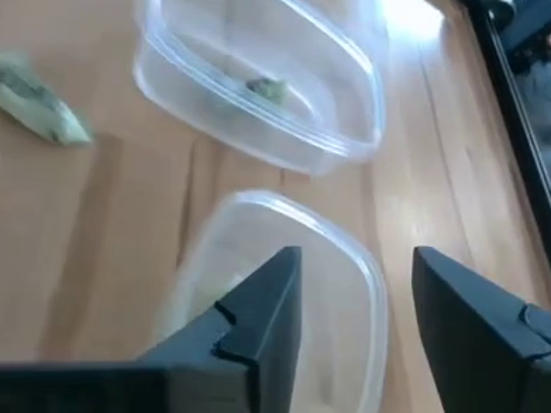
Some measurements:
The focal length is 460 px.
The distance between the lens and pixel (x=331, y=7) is 38.9 centimeters.
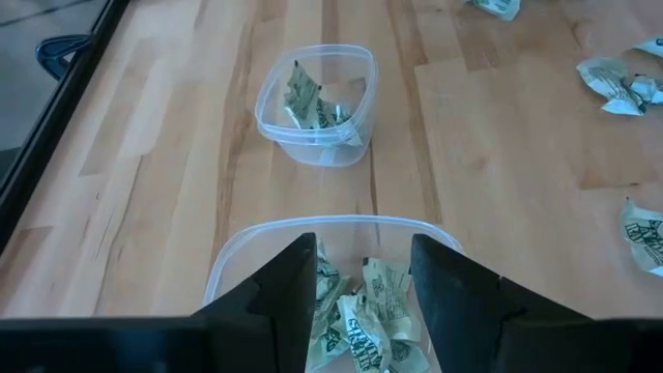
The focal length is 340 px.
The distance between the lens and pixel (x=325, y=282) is 20.8 centimeters.
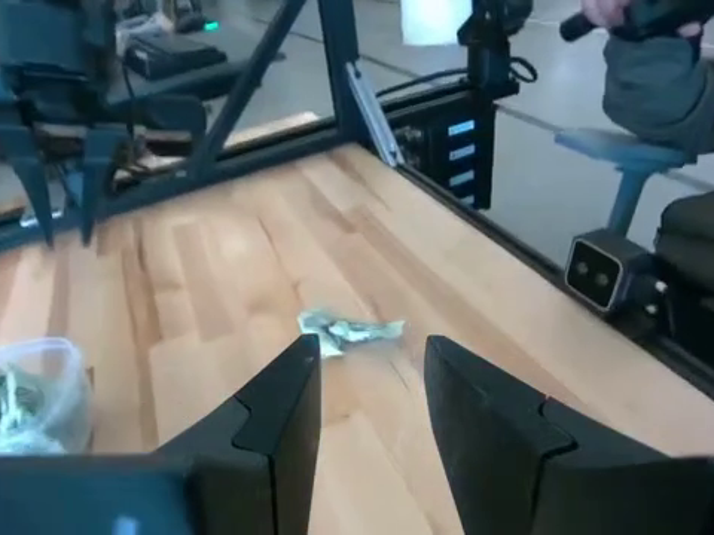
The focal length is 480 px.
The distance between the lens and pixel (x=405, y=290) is 40.8 centimeters.
